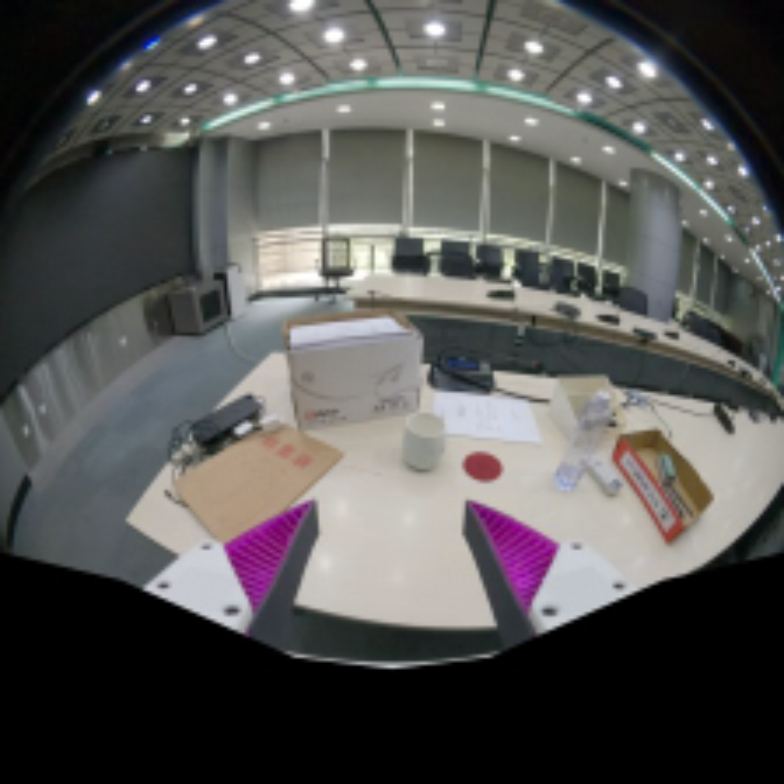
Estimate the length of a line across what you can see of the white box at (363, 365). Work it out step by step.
Real span ≈ 30.3 cm
Endpoints: (292, 375), (420, 358)
Span in pixels = √((420 − 292)² + (375 − 358)²) = 129 px
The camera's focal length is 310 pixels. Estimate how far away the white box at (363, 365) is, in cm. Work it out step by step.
Distance from the camera = focal length × real span ÷ span in pixels = 310 × 30.3 ÷ 129 = 72.8 cm
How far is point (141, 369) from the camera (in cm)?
264.6
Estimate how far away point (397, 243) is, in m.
4.506
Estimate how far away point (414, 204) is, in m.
4.547
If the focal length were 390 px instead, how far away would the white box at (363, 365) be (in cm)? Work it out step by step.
Distance from the camera = focal length × real span ÷ span in pixels = 390 × 30.3 ÷ 129 = 91.6 cm
